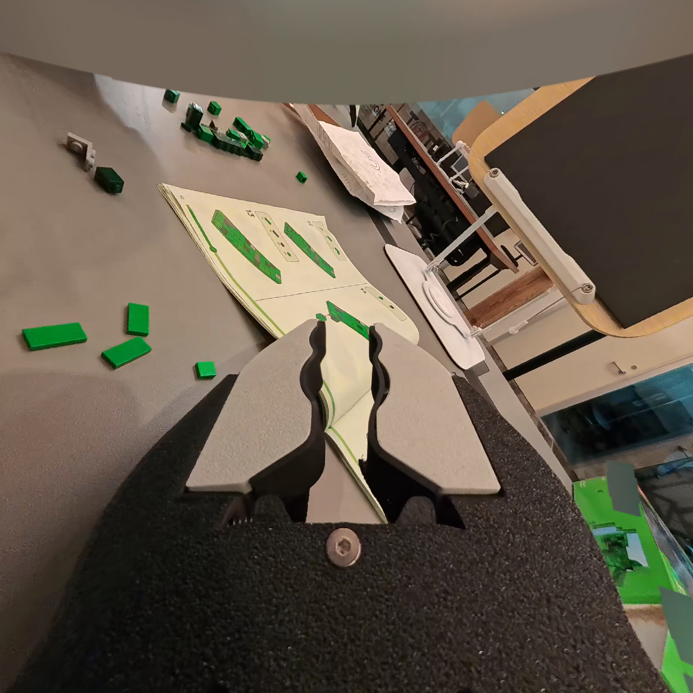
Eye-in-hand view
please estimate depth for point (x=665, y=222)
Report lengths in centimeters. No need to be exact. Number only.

33

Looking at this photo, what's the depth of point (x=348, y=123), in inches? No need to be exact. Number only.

25

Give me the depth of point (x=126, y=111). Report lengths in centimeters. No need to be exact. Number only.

21

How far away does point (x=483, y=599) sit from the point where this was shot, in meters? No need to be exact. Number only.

0.04

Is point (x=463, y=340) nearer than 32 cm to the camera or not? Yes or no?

no

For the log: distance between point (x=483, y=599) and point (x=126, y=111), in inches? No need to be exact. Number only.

12

